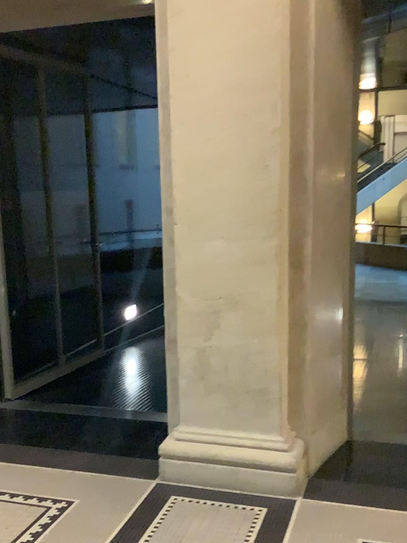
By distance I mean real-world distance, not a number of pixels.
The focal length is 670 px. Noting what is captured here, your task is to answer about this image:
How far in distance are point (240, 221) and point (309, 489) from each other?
1.35 metres

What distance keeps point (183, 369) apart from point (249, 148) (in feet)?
3.78

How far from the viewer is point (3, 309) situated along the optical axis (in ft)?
15.3

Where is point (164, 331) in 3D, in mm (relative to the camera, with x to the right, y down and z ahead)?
(-204, 316, 3511)

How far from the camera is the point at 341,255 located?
3.59m

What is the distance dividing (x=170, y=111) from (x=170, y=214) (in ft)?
1.65

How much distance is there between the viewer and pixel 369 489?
130 inches

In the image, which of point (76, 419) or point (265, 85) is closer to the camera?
point (265, 85)

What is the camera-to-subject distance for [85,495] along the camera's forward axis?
3.26m

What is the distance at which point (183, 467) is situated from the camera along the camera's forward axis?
3405mm

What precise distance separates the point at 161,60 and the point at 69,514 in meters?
2.21

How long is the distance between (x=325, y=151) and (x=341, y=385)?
4.24ft

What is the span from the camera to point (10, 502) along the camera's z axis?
126 inches

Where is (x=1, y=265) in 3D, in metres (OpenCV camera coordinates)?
(-1.41, -0.04, 4.63)

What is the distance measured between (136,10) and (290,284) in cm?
192

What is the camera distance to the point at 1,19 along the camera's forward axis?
13.6ft

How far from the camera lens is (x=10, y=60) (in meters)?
4.59

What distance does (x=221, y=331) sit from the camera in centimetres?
336

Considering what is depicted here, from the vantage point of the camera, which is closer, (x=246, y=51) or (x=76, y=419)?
(x=246, y=51)

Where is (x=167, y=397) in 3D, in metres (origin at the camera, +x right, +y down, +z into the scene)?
(-0.19, 0.67, 3.51)
